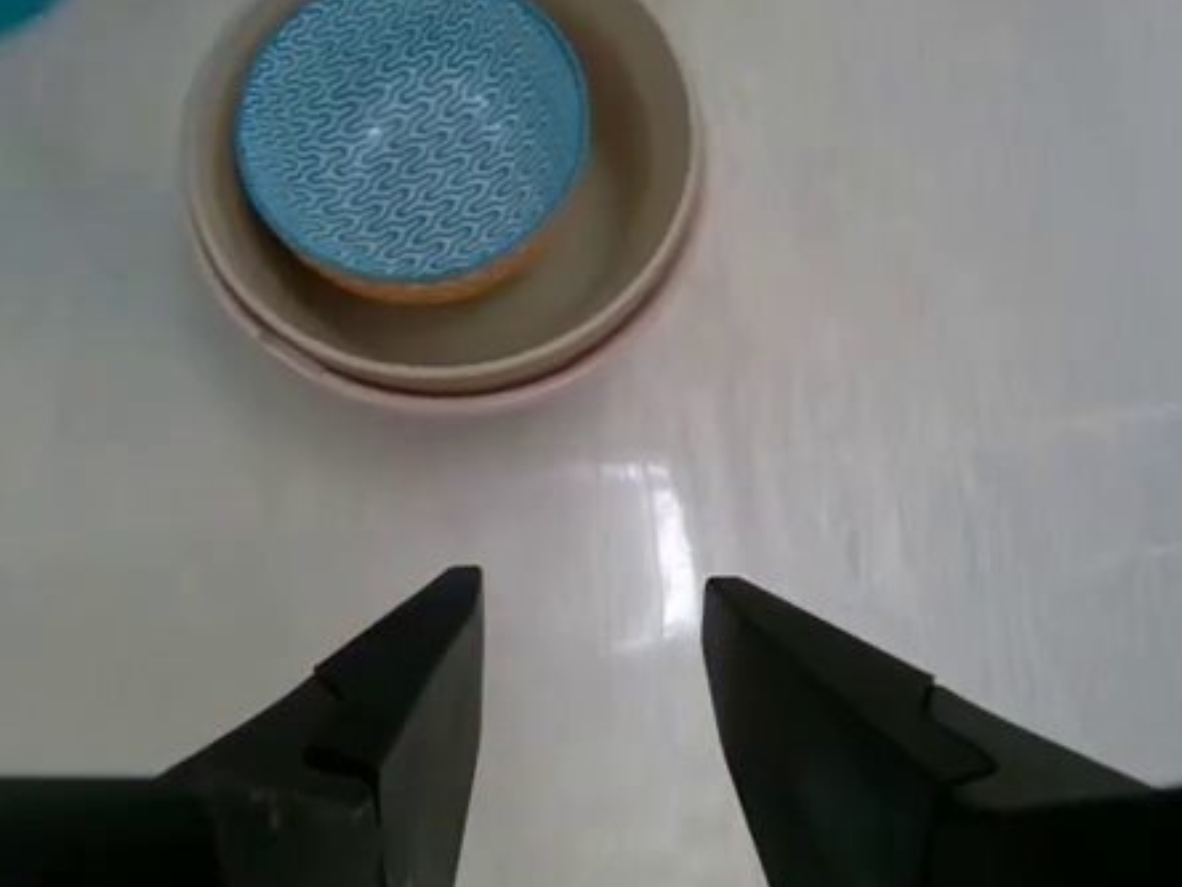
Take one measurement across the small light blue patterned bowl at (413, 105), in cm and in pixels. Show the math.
Actual size ≈ 12.2 cm
Opposite edges: (235, 139), (587, 139)
Size in pixels = 587 - 235 = 352 px
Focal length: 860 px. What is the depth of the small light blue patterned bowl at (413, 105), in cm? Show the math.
Distance = focal length * actual size / size in pixels = 860 * 12.2 / 352 = 29.8 cm
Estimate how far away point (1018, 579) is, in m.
0.395
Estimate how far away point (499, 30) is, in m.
0.310
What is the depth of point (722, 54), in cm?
44.4
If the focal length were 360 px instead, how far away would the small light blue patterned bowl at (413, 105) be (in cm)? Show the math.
Distance = focal length * actual size / size in pixels = 360 * 12.2 / 352 = 12.5 cm
